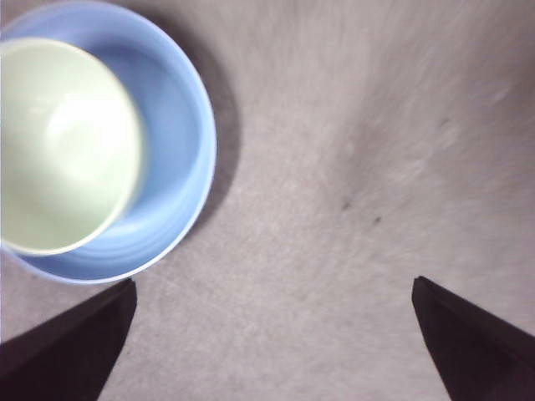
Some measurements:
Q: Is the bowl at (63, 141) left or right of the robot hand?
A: left
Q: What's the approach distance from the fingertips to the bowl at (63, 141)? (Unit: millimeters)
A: 185
